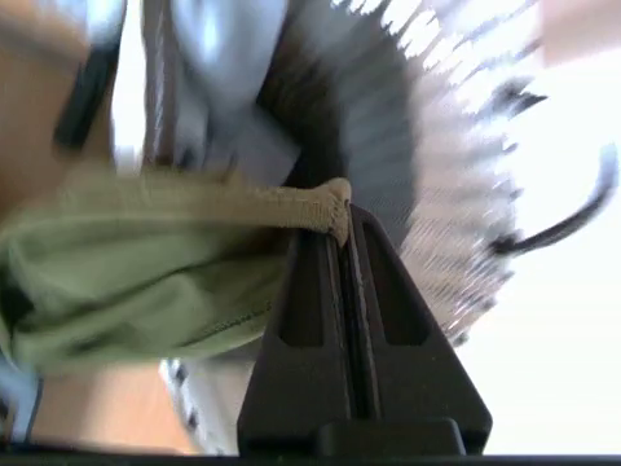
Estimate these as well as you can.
### quick q: the surface at 577,359 under 19 inches from the cam?
No.

### Under 20 inches from the camera, the surface at 553,174?
No.

### Is the surface at 600,328 at less than 12 inches from the camera?
No.

### Which of the surface at 96,412 or the surface at 3,77 is the shorter distance from the camera?
The surface at 3,77.

